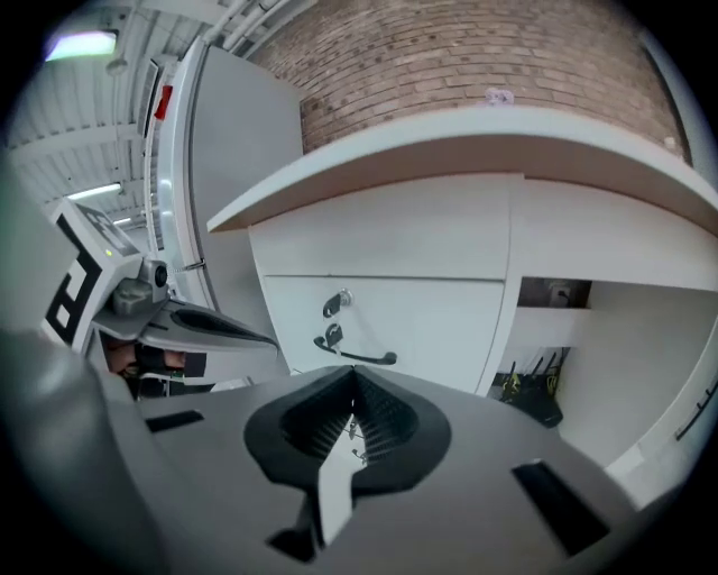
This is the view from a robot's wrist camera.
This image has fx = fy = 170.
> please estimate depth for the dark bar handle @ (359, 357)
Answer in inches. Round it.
Roughly 8 in from the viewpoint.
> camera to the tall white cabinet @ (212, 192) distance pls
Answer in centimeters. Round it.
I'd estimate 36 cm.
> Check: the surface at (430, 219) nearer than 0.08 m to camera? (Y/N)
N
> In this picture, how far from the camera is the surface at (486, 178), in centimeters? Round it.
The depth is 9 cm.
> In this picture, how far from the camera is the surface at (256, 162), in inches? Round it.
That's 18 in.
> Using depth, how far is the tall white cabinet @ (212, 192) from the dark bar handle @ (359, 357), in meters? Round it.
roughly 0.57 m
